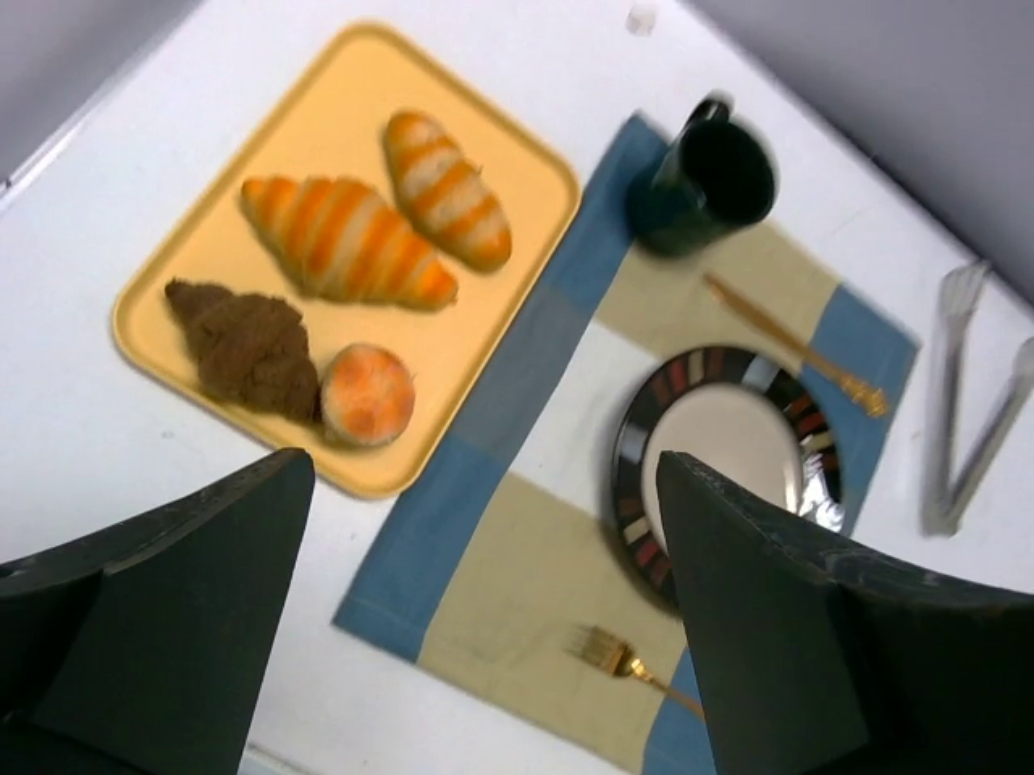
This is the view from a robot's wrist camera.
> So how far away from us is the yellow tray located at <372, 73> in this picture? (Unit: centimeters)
Its depth is about 47.8 cm.
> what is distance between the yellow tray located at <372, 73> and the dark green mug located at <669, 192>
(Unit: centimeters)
~24.3 cm
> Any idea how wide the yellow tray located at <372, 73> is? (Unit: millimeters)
Maybe 224 mm.
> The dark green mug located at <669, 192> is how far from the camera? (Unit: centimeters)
It's about 47.7 cm away.
